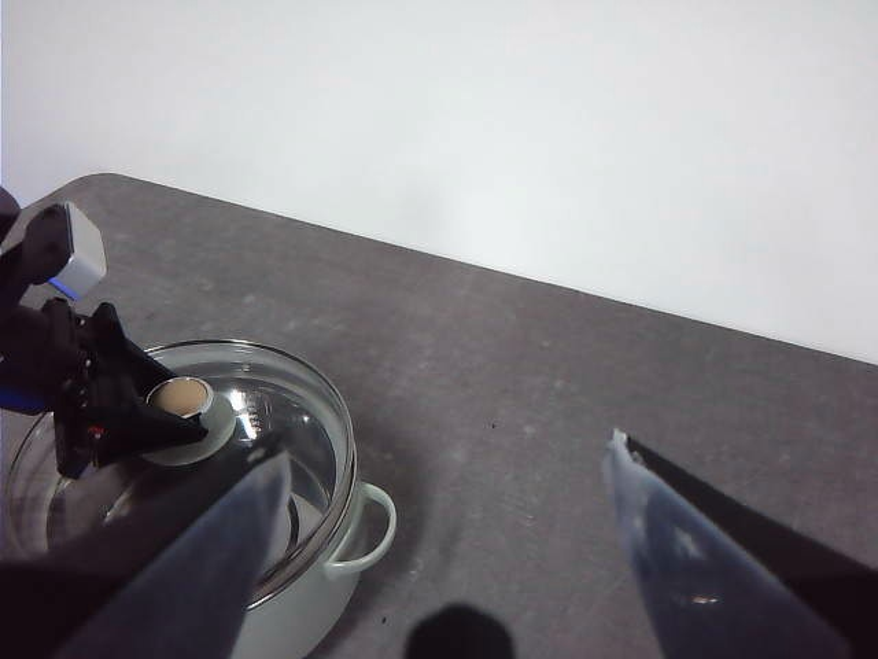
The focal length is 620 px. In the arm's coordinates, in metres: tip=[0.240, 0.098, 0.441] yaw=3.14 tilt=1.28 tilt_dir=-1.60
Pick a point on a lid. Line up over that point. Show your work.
Lid: pixel (281, 405)
Where the gripper would land: below the picture
Offset right in the picture ~ -0.110 m
Offset up in the picture ~ 0.289 m
Picture right, in the arm's axes = (cos(yaw), sin(yaw)) = (cos(3.14), sin(3.14)) = (-1.000, 0.002)
Picture up, in the arm's axes = (-sin(yaw), cos(yaw)) = (-0.002, -1.000)
Move = offset right * picture right + offset up * picture up = -0.110 * (-1.000, 0.002) + 0.289 * (-0.002, -1.000) = (0.109, -0.289) m
Goal = tip + move = (0.240, 0.098) + (0.109, -0.289) = (0.349, -0.191) m
Length of the move = sqrt(0.109**2 + (-0.289)**2) = 0.309 m
Already lined up (within 0.02 m)? 0.309 >= 0.02, so no
